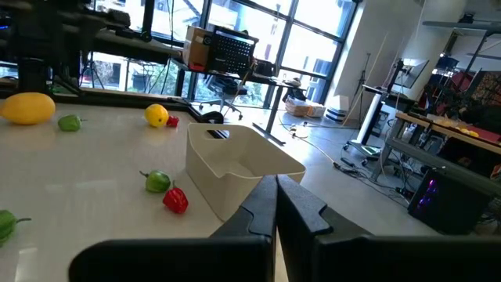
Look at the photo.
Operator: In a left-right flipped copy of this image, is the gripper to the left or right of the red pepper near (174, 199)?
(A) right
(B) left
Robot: B
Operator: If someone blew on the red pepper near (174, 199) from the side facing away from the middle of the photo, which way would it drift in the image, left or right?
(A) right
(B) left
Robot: A
